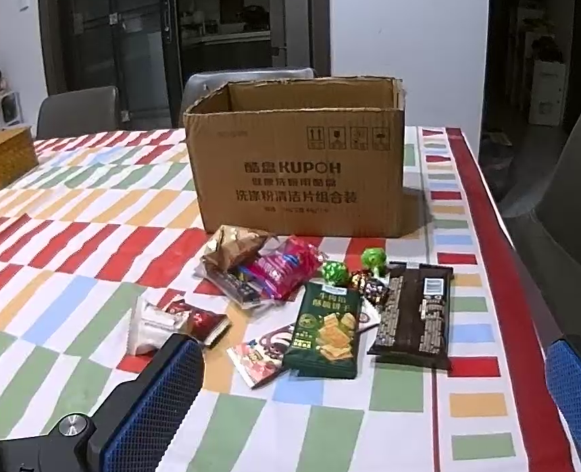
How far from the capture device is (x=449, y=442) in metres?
0.233

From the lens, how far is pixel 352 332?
0.316 meters

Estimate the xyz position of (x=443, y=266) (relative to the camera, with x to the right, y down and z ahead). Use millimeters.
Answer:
(147, 31, 385)

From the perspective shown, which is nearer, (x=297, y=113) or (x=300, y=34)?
(x=297, y=113)

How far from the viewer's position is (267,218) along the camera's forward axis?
472 mm

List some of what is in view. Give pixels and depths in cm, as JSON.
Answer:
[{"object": "long dark bar", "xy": [417, 315], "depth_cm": 32.1}, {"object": "green pack", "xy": [327, 330], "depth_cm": 31.5}]

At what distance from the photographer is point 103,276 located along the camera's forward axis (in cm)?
44.3

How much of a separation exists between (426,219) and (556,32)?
3641mm

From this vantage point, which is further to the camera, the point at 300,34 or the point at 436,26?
the point at 300,34

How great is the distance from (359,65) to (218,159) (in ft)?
4.017

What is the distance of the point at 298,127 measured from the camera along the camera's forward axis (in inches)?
15.78

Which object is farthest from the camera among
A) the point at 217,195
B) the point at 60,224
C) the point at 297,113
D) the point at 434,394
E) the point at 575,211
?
the point at 575,211

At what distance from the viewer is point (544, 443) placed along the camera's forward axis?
8.30 inches

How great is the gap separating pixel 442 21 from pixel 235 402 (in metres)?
1.475

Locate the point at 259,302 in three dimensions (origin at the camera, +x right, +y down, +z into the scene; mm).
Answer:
(-29, 60, 372)

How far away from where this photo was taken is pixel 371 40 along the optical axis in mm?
1415

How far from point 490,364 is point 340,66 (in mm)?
1427

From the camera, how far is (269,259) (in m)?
0.390
